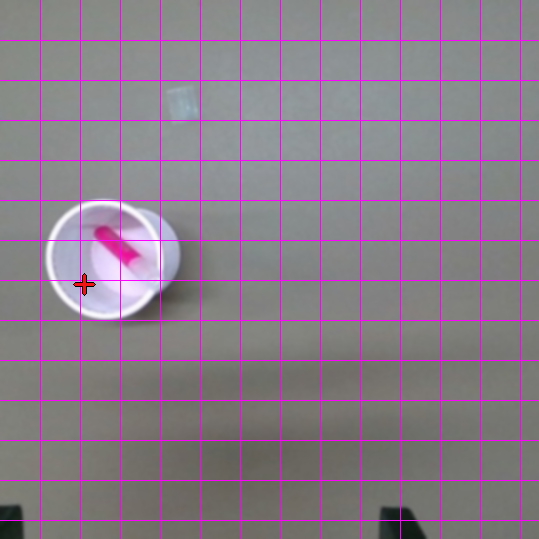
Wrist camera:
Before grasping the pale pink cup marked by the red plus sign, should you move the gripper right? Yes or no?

No.

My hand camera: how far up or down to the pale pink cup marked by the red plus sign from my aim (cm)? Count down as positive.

-3.9

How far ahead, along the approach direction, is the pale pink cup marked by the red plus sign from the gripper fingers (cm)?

35.0

